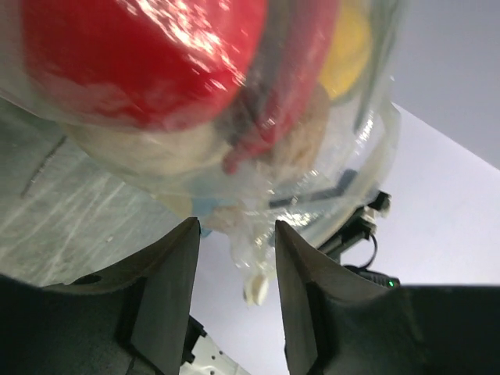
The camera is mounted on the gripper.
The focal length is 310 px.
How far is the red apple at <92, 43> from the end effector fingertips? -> 0.10 m from the fingertips.
